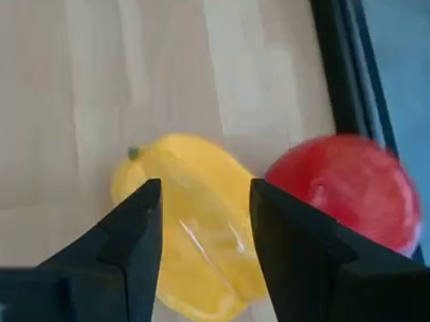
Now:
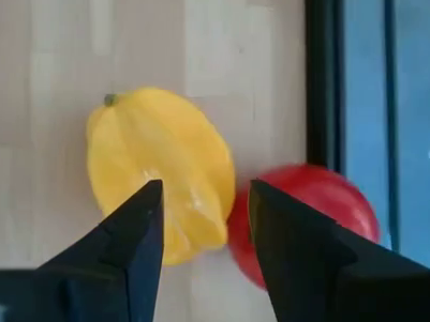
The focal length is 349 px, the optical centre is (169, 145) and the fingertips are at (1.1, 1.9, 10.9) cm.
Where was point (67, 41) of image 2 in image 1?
[106, 94]
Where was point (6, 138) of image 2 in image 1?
[55, 195]
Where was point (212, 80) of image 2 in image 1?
[245, 118]
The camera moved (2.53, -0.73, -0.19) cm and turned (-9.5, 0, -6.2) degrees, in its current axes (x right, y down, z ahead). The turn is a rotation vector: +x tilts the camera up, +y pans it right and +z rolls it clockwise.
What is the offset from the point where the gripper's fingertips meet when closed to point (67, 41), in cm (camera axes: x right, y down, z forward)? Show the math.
In image 1: (106, 94)
Lens distortion: small
Corrected for the turn = (106, 94) rotated by (9.5, 0, 6.2) degrees = (113, 26)
Shift in x = 113 - 67 = 46 px
Pixels from centre = 113 - 169 = -56 px
Depth = (focal length * move right - pixels from centre * move ahead) / shift = (349 * 2.53 - (-56) * (-0.19)) / 46 = (882.97 - 10.64) / 46 = 872.33 / 46 = 19.0 cm
Right of the camera = (x - centre x) * depth / focal length = (67 - 169) * 19.0 / 349 = -5.6 cm
Down from the camera = (y - centre y) * depth / focal length = (41 - 145) * 19.0 / 349 = -5.7 cm
Offset = (right, down, depth) - fingertips = (-5.6, -5.7, 19.0) - (1.1, 1.9, 10.9) = (-6.7, -7.6, 8.1) cm
Between the fingers? no
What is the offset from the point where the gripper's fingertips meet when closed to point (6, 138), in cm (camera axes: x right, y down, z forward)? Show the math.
In image 1: (55, 195)
Lens distortion: small
Corrected for the turn = (55, 195) rotated by (9.5, 0, 6.2) degrees = (54, 124)
Shift in x = 54 - 6 = 48 px
Pixels from centre = 54 - 169 = -115 px
Depth = (focal length * move right - pixels from centre * move ahead) / shift = (349 * 2.53 - (-115) * (-0.19)) / 48 = (882.97 - 21.85) / 48 = 861.12 / 48 = 17.9 cm
Right of the camera = (x - centre x) * depth / focal length = (6 - 169) * 17.9 / 349 = -8.4 cm
Down from the camera = (y - centre y) * depth / focal length = (138 - 145) * 17.9 / 349 = -0.4 cm
Offset = (right, down, depth) - fingertips = (-8.4, -0.4, 17.9) - (1.1, 1.9, 10.9) = (-9.5, -2.3, 7.0) cm
Between the fingers? no
